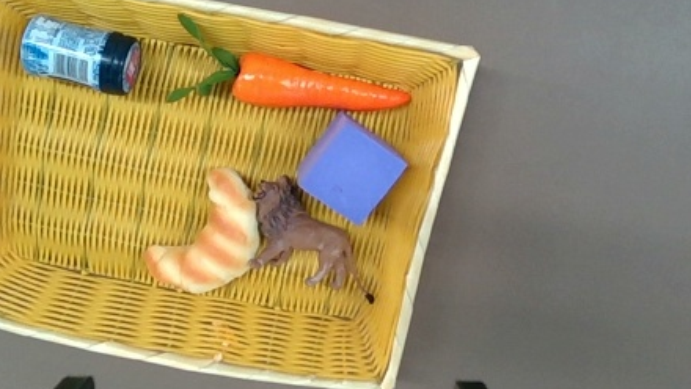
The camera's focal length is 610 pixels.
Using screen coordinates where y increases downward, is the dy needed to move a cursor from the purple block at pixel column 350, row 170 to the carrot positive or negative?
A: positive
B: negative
B
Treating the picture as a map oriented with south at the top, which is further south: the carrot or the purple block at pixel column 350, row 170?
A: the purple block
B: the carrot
B
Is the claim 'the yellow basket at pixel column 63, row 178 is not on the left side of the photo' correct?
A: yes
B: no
B
